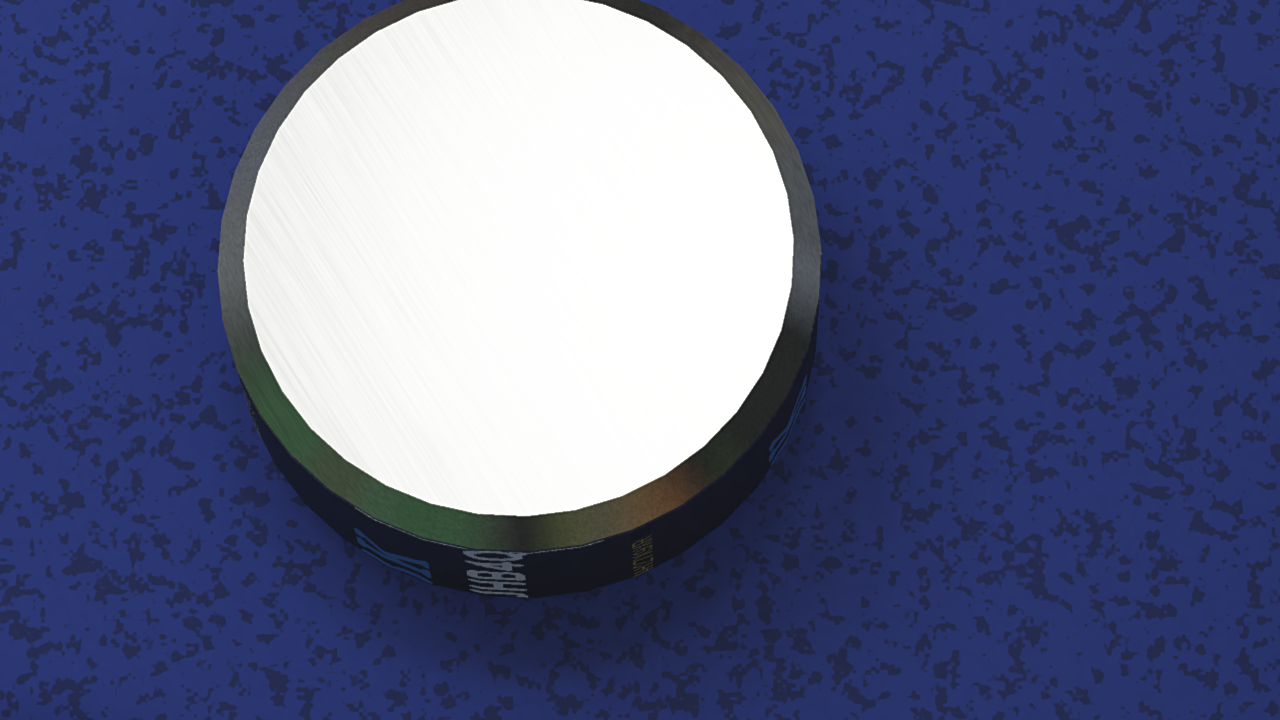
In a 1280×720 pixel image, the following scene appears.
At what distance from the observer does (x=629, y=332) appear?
69.8cm

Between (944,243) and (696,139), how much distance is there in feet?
0.17

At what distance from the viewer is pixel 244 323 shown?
2.297ft

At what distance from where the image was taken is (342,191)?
70.4cm

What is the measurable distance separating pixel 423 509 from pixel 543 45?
0.07 metres

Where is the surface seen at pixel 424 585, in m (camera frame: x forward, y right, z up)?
(0.724, -0.031, -0.033)

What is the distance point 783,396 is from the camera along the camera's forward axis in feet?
2.29

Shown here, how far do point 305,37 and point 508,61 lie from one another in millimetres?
50

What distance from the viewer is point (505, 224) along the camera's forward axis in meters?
0.70

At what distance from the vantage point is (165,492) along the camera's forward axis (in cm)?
72.8

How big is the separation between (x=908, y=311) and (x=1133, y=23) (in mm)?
56

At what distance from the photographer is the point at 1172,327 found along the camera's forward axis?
0.73 meters

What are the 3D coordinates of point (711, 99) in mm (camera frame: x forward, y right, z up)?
(707, 10, 37)

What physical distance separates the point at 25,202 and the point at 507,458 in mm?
95

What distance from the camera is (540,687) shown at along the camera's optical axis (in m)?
0.72

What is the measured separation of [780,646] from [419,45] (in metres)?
0.10

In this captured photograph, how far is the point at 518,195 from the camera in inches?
27.71

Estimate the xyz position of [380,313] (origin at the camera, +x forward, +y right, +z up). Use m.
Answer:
(0.699, -0.036, 0.006)
